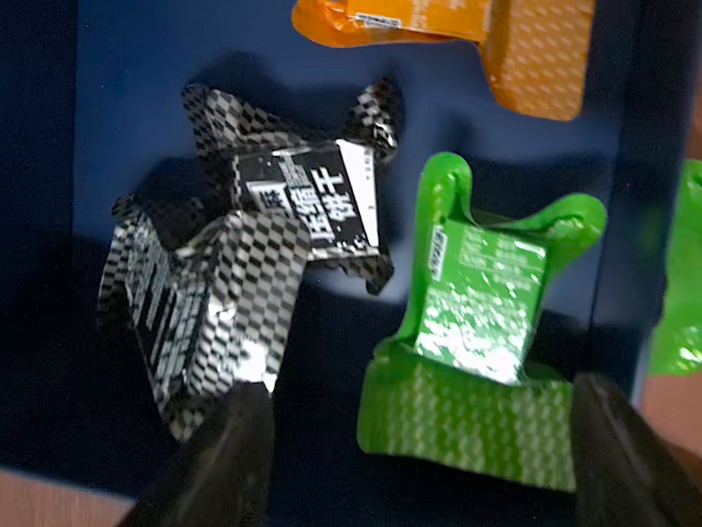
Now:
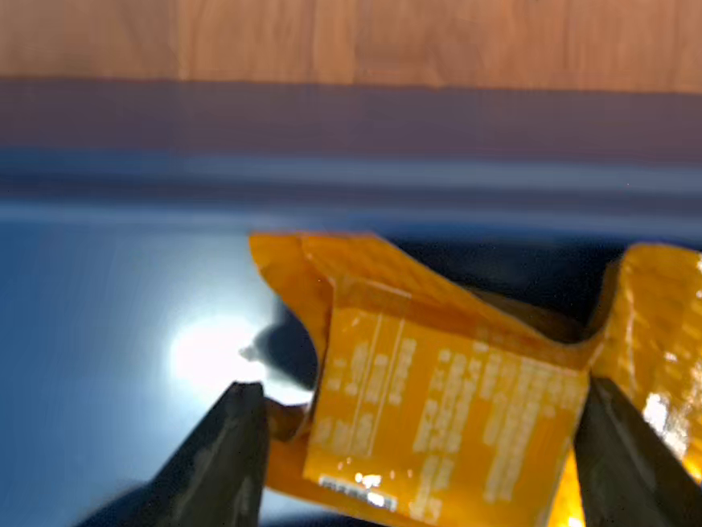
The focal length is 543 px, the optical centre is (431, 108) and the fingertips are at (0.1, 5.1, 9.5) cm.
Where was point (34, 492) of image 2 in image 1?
[175, 49]
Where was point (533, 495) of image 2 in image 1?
[477, 1]
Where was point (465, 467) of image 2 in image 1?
out of view
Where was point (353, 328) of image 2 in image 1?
out of view
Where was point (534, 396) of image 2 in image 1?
out of view
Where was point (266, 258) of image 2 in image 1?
out of view
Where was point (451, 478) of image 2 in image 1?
out of view
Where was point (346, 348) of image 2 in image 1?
out of view
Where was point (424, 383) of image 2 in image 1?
out of view
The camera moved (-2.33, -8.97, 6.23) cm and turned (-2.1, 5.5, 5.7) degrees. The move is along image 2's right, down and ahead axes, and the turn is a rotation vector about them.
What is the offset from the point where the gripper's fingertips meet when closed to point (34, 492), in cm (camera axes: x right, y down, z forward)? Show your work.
In image 1: (175, 49)
Lens distortion: small
Corrected for the turn = (175, 49) rotated by (2.1, -5.5, -5.7) degrees = (101, 55)
Shift in y = 55 - 492 = -437 px
Pixels from centre = 55 - 108 = -53 px
Depth = (focal length * move down - pixels from centre * move ahead) / shift = (543 * (-8.97) - (-53) * 6.23) / (-437) = (-4870.71 - (-330.19)) / (-437) = -4540.52 / (-437) = 10.4 cm
Right of the camera ~ -7.6 cm
Down from the camera ~ 6.9 cm
Offset = (right, down, depth) - fingertips = (-7.6, 6.9, 10.4) - (0.1, 5.1, 9.5) = (-7.7, 1.8, 0.9) cm
Between the fingers? no
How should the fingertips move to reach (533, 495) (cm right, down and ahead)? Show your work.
In image 1: (477, 1)
Lens distortion: small
Corrected for the turn = (477, 1) rotated by (2.1, -5.5, -5.7) degrees = (413, -21)
Shift in y = -21 - 495 = -516 px
Pixels from centre = -21 - 108 = -129 px
Depth = (focal length * move down - pixels from centre * move ahead) / shift = (543 * (-8.97) - (-129) * 6.23) / (-516) = (-4870.71 - (-803.67)) / (-516) = -4067.04 / (-516) = 7.9 cm
Right of the camera ~ 1.5 cm
Down from the camera ~ 5.3 cm
Offset = (right, down, depth) - fingertips = (1.5, 5.3, 7.9) - (0.1, 5.1, 9.5) = (1.4, 0.2, -1.6) cm
Between the fingers? yes
